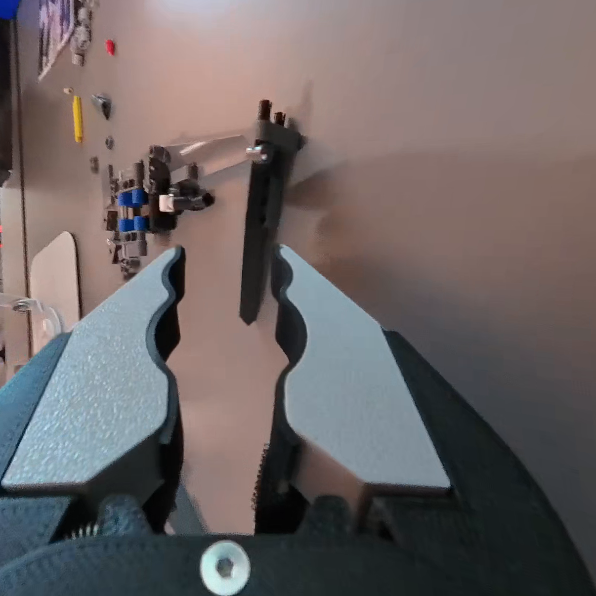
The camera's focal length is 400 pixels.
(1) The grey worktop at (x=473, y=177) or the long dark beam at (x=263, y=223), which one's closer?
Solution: grey worktop
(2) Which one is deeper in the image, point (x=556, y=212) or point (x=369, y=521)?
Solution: point (x=556, y=212)
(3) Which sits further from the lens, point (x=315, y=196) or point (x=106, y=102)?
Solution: point (x=106, y=102)
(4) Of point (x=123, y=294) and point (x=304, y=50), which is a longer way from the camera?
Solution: point (x=304, y=50)
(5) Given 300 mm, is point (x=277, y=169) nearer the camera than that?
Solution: Yes
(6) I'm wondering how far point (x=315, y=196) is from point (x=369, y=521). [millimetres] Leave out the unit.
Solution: 125
